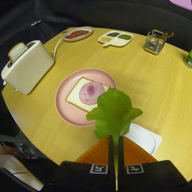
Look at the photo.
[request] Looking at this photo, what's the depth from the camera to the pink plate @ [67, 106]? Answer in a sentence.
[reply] The pink plate @ [67, 106] is at a depth of 0.320 meters.
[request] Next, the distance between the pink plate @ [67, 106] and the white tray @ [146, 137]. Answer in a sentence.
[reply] Going straight from the pink plate @ [67, 106] to the white tray @ [146, 137] covers 0.255 meters.
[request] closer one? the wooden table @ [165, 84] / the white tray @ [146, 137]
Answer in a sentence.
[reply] In the comparison between the wooden table @ [165, 84] and the white tray @ [146, 137], the closer to the camera is the white tray.
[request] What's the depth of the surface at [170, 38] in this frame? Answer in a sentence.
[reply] The camera's distance to the surface at [170, 38] comes out to 0.390 meters.
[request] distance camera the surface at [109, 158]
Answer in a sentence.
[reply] The surface at [109, 158] lies at roughly 0.083 meters from the camera.
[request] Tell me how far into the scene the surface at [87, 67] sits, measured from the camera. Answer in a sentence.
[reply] The camera is separated from the surface at [87, 67] by 0.400 meters.
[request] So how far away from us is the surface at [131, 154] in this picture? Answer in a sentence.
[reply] The surface at [131, 154] lies at roughly 0.086 meters from the camera.
